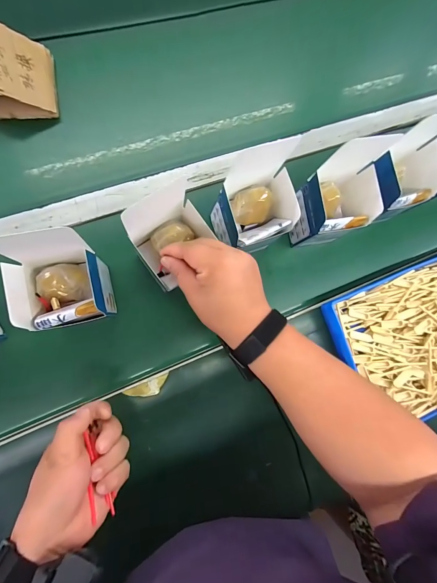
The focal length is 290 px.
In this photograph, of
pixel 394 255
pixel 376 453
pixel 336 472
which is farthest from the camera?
pixel 394 255

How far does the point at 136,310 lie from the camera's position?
1.527 feet

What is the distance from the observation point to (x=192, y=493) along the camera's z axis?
0.414m

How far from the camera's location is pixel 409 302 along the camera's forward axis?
0.486m

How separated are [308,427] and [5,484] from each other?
42.6 centimetres

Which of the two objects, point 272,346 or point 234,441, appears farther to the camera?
point 234,441

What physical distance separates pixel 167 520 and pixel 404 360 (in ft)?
1.402

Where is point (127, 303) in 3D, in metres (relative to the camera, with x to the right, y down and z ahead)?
(-0.146, 0.019, 0.457)

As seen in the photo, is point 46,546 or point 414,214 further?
point 414,214

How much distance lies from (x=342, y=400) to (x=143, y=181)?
417 mm

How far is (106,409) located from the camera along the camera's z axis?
33.1cm

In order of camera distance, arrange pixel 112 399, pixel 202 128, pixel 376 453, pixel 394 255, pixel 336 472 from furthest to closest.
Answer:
pixel 394 255 > pixel 202 128 > pixel 112 399 > pixel 336 472 > pixel 376 453

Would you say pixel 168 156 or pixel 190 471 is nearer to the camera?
pixel 190 471

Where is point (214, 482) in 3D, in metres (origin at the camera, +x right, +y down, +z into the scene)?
(-0.006, 0.285, 0.430)

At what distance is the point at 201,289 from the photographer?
295mm

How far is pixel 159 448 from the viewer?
1.400 ft

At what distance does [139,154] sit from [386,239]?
1.874ft

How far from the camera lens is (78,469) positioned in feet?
0.934

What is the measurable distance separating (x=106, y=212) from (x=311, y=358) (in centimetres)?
35.8

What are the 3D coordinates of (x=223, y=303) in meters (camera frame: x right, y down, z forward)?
(0.004, 0.012, 0.288)

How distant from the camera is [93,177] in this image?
459 mm

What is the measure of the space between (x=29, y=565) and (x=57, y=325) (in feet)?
0.706

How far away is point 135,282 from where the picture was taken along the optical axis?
45.8 cm
